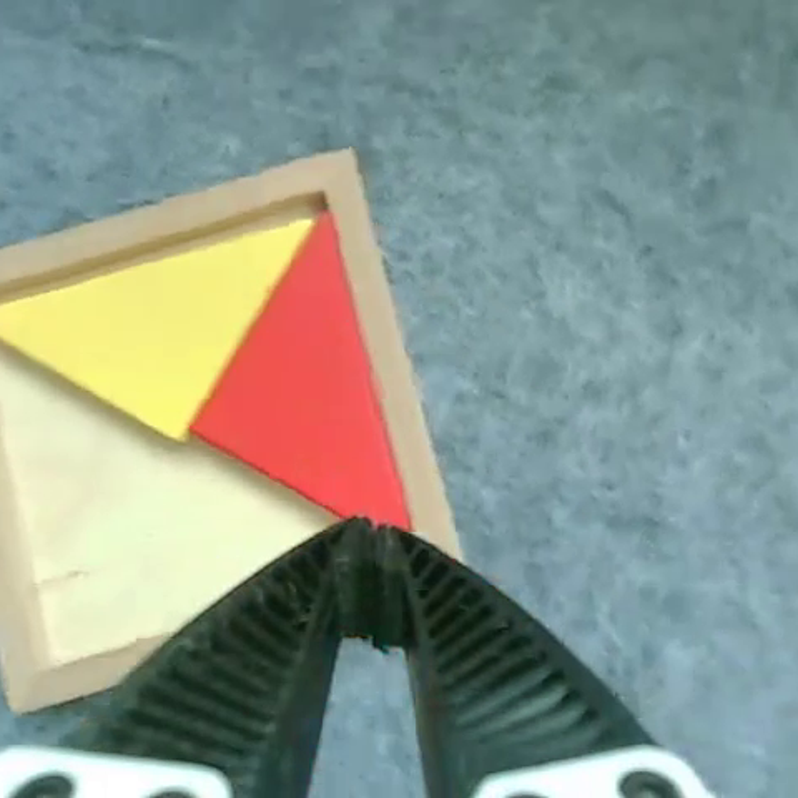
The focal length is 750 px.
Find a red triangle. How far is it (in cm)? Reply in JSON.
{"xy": [293, 406], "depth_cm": 19.2}
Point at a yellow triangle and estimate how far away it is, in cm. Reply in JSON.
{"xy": [145, 333], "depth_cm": 19.5}
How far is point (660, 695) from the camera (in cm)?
19.0
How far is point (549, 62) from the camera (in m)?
0.205
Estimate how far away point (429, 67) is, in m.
0.206
